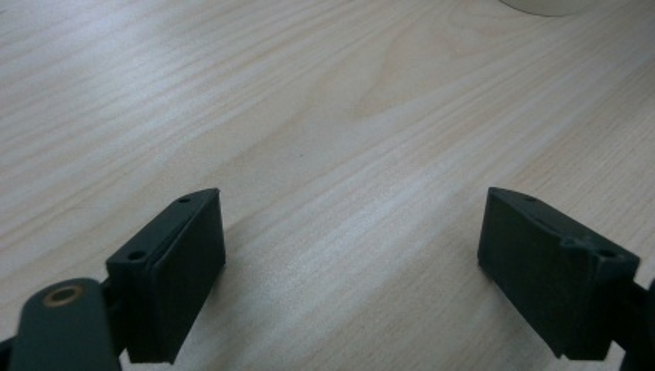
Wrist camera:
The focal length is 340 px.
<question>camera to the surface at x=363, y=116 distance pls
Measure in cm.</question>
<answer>It's about 13.5 cm away.</answer>
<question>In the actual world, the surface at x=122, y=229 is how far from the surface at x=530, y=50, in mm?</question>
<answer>They're about 188 mm apart.</answer>
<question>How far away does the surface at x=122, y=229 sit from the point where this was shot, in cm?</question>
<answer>10.9 cm, roughly.</answer>
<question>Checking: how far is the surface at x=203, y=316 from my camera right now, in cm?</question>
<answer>Somewhere near 9.9 cm.</answer>
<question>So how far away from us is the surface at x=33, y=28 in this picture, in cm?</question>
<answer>The surface at x=33, y=28 sits about 15.4 cm away.</answer>
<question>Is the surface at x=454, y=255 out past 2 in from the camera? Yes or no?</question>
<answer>Yes.</answer>
